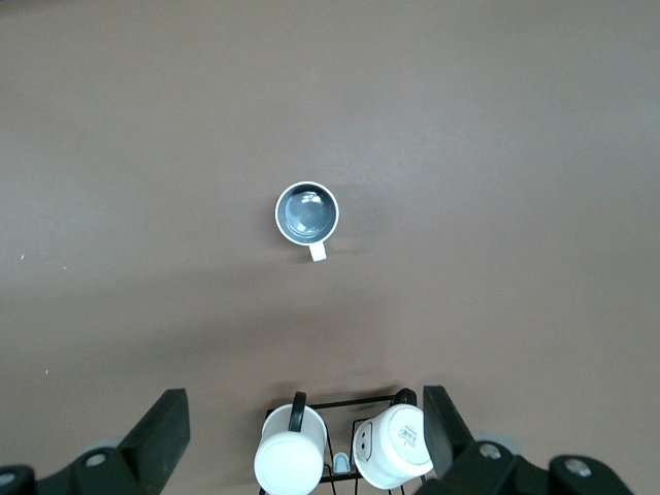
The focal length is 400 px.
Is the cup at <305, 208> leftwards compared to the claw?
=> yes
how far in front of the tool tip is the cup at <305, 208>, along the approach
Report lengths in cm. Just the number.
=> 41.7
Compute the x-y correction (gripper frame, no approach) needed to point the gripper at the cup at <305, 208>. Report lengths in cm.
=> 2.4 left and 6.9 up
